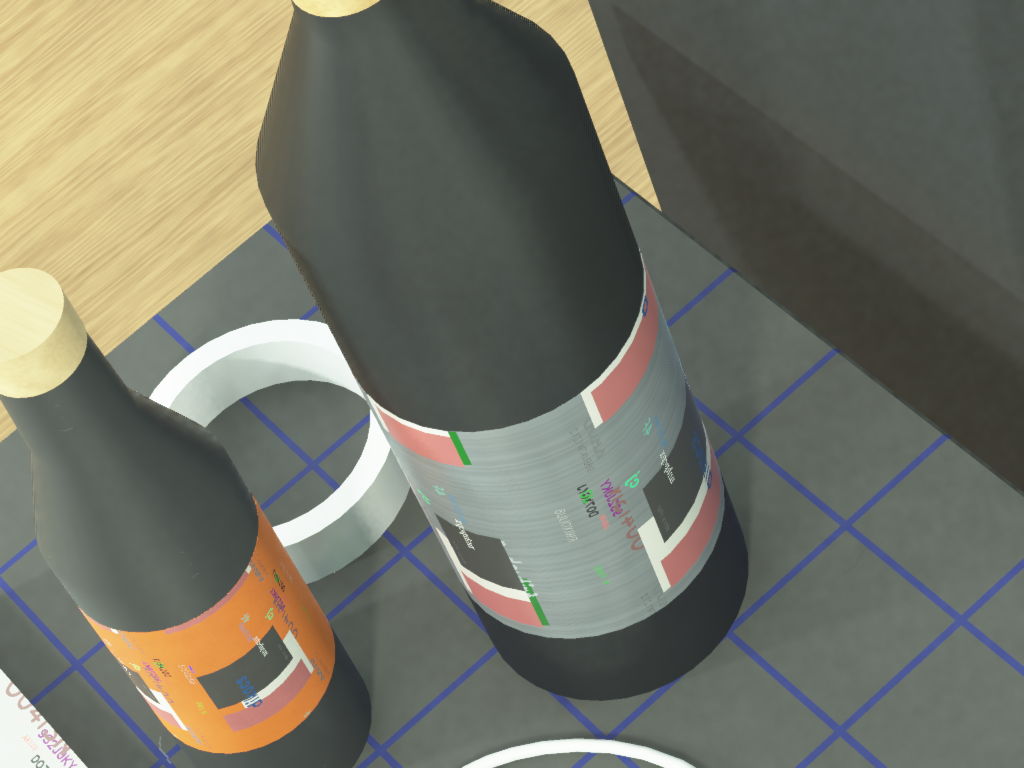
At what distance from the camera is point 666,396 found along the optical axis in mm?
873

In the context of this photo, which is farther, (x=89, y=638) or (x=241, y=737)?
(x=89, y=638)

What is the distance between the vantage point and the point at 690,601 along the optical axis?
3.058 feet

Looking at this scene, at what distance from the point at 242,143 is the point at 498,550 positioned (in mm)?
1107

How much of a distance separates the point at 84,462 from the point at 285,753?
15.1 centimetres

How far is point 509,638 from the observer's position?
0.944 meters

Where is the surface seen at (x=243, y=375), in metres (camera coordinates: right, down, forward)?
(-0.093, -0.003, 1.054)

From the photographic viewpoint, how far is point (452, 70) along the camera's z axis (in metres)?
0.757

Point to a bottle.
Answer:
(172, 554)

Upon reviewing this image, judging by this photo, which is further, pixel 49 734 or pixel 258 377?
pixel 258 377

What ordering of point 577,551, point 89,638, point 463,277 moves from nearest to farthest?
1. point 463,277
2. point 577,551
3. point 89,638

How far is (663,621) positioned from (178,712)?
14.9 cm

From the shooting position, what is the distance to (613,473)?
86.6 cm

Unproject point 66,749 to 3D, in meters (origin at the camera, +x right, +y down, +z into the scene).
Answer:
(-0.141, 0.116, 0.969)

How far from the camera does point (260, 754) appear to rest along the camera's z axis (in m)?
0.936

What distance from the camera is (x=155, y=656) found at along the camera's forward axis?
0.886 meters

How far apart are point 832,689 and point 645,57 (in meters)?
0.316

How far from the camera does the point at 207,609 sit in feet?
2.864
